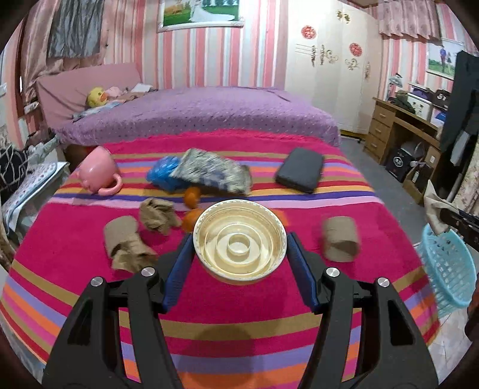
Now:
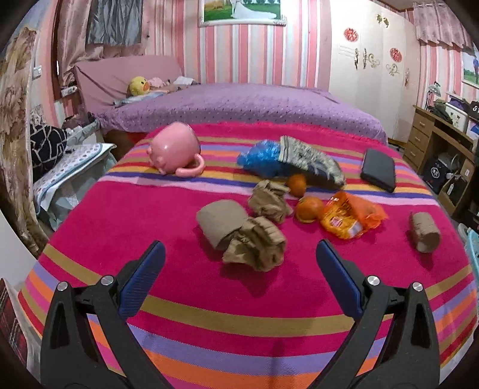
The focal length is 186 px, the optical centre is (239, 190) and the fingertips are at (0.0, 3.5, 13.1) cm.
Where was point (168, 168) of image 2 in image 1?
[94, 189]
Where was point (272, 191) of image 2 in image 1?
[156, 207]
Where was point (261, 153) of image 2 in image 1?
[159, 170]
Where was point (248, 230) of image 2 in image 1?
[124, 243]
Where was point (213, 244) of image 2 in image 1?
[108, 254]
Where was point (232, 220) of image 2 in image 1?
[122, 234]
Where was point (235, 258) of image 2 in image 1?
[119, 265]
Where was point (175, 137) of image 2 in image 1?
[98, 160]
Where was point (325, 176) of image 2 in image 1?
[217, 186]
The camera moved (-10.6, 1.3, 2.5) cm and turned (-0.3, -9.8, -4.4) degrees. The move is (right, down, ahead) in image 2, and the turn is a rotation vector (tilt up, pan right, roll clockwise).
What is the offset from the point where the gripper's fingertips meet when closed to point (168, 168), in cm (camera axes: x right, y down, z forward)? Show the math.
Same point in image 1: (94, 189)
Lens distortion: too large to triangulate
Estimated depth ≈ 27.9 cm
Right of the camera ≈ -11.3 cm
Down from the camera ≈ -3.4 cm
Offset = (right, down, depth) − fingertips = (-11.3, -3.4, 27.9) − (0.0, 3.5, 13.1) = (-11.3, -6.9, 14.8) cm
Would closing now pinch that exact spot? no
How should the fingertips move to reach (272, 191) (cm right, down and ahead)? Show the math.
Same point in image 1: (156, 207)
Lens distortion: too large to triangulate
Estimated depth ≈ 21.0 cm
Right of the camera = (x − centre x) × depth / focal length = (272 − 239) × 21.0 / 186 = 3.7 cm
Down from the camera = (y − centre y) × depth / focal length = (191 − 190) × 21.0 / 186 = 0.1 cm
Offset = (right, down, depth) − fingertips = (3.7, 0.1, 21.0) − (0.0, 3.5, 13.1) = (3.7, -3.4, 7.9) cm
Would closing now pinch that exact spot? no
